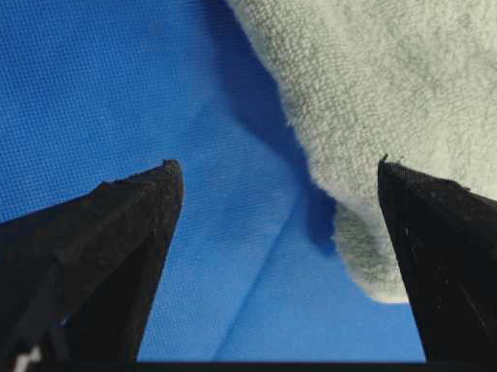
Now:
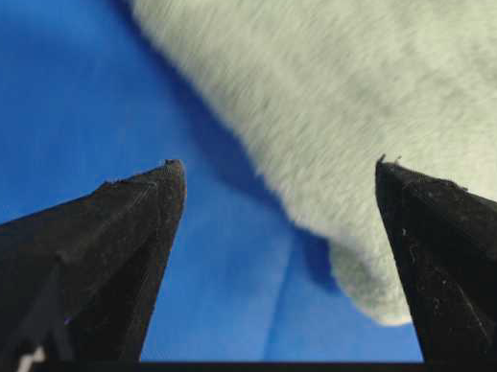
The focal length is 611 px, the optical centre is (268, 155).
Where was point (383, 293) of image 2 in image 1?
[385, 271]
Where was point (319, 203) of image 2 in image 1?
[347, 170]
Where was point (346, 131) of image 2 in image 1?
[389, 99]
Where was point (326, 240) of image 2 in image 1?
[337, 202]
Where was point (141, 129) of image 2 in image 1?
[166, 54]
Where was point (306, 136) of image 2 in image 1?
[347, 96]
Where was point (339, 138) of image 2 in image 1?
[380, 105]
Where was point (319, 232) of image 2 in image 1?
[337, 197]
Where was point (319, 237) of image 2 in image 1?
[327, 201]
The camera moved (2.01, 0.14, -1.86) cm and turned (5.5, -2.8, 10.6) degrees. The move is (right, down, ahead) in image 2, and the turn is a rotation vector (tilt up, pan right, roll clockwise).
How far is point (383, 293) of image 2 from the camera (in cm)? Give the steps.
Match in image 1: (385, 271)
Lens distortion: small
Without the rotation = (385, 271) rotated by (-5.5, 2.8, -10.6) degrees = (445, 307)
Disparity in x = 445 - 383 = 62 px
Pixels from centre = 445 - 268 = 177 px
Depth = (focal length · move right - pixels from centre · move ahead) / disparity = (611 · 2.01 - 177 · (-1.86)) / 62 = (1228.11 - (-329.22)) / 62 = 1557.33 / 62 = 25.1 cm
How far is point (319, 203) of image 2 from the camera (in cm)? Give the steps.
Match in image 1: (347, 170)
Lens distortion: small
Without the rotation = (347, 170) rotated by (-5.5, 2.8, -10.6) degrees = (385, 211)
Disparity in x = 385 - 319 = 66 px
Pixels from centre = 385 - 268 = 117 px
Depth = (focal length · move right - pixels from centre · move ahead) / disparity = (611 · 2.01 - 117 · (-1.86)) / 66 = (1228.11 - (-217.62)) / 66 = 1445.73 / 66 = 21.9 cm
